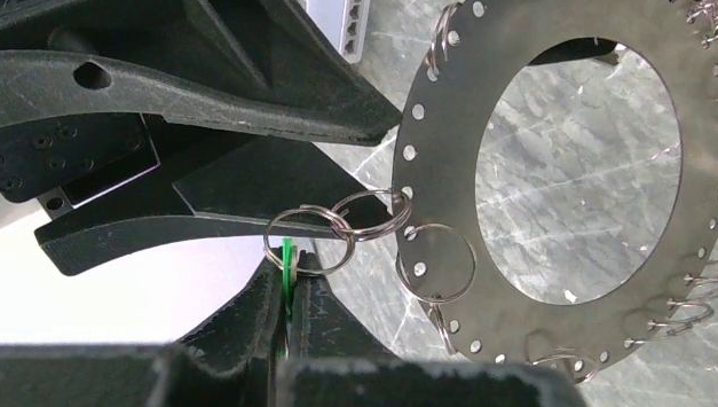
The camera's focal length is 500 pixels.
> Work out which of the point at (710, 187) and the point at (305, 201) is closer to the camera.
The point at (305, 201).
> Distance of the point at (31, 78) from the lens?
4.8 inches.
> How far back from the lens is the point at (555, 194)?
11.2 inches.
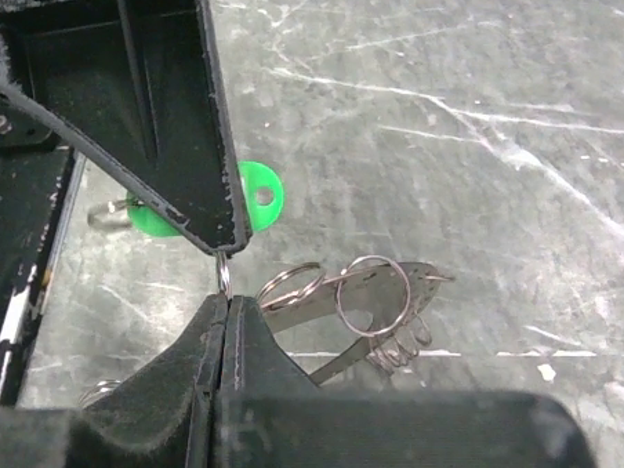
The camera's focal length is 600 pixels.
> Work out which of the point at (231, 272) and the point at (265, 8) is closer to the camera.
The point at (231, 272).
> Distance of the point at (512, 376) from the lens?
10.9 inches.
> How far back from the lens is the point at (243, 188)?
7.3 inches.
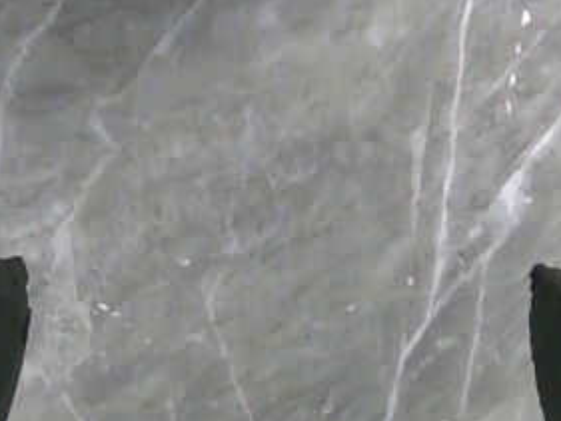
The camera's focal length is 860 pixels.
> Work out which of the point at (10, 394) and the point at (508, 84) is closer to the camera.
The point at (10, 394).
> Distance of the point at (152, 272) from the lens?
10.0 inches.
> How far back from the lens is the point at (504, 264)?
11.9 inches.
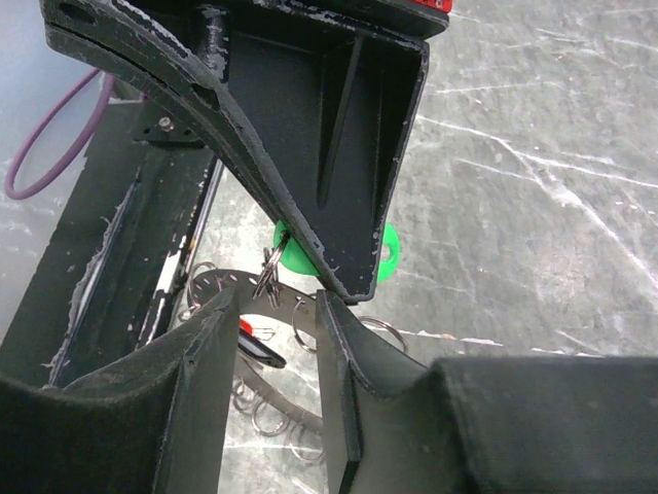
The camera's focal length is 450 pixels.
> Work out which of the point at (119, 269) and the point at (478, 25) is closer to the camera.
The point at (119, 269).
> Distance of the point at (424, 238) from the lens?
12.7 inches.
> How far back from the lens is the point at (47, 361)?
11.8 inches.
